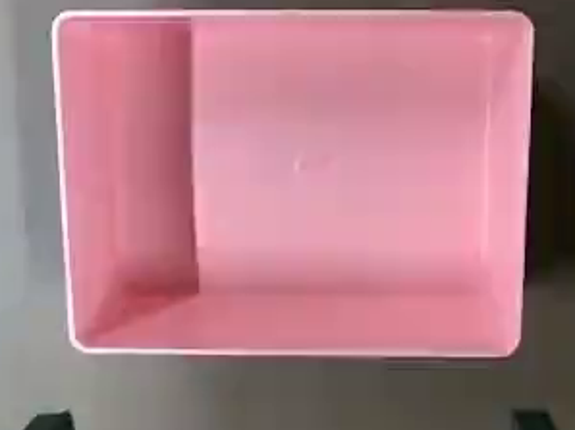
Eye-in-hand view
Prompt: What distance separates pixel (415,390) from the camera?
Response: 64.6 centimeters

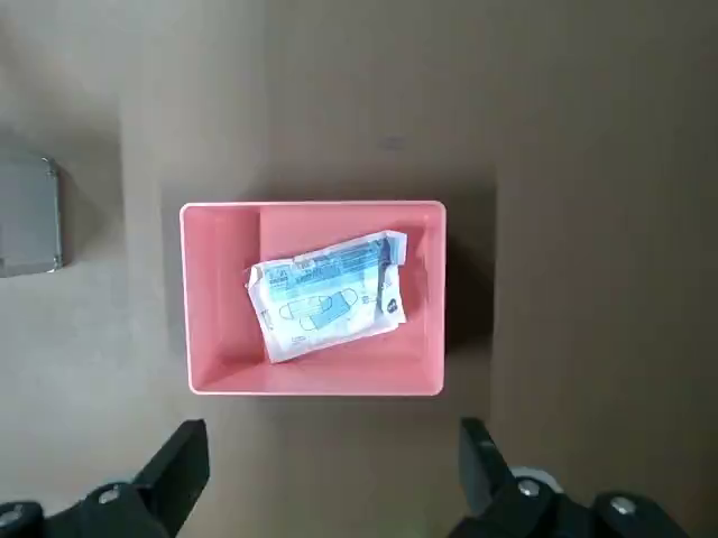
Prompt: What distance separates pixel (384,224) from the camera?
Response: 61.9 centimeters

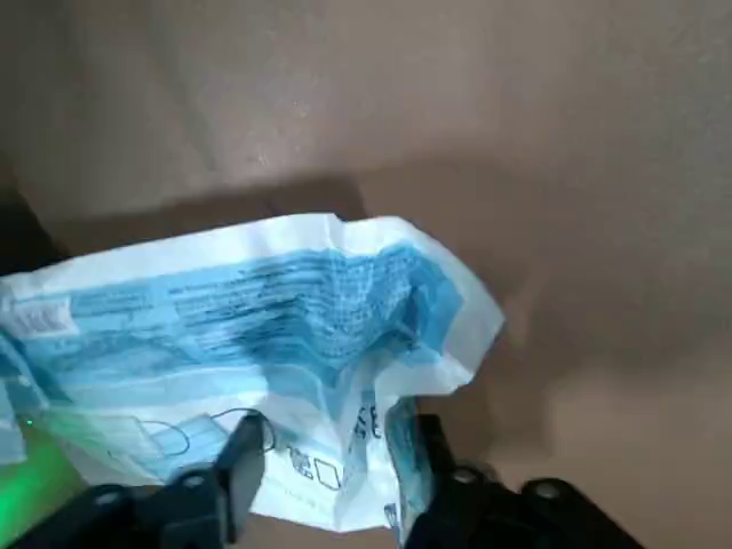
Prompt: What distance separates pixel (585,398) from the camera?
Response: 14.8 centimeters

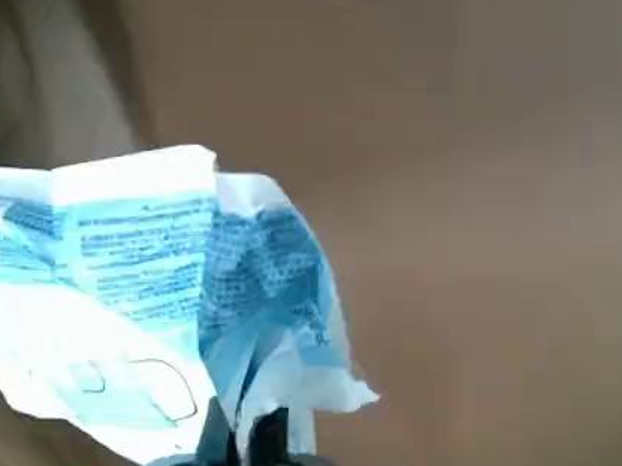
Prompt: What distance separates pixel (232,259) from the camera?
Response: 12.8 centimeters

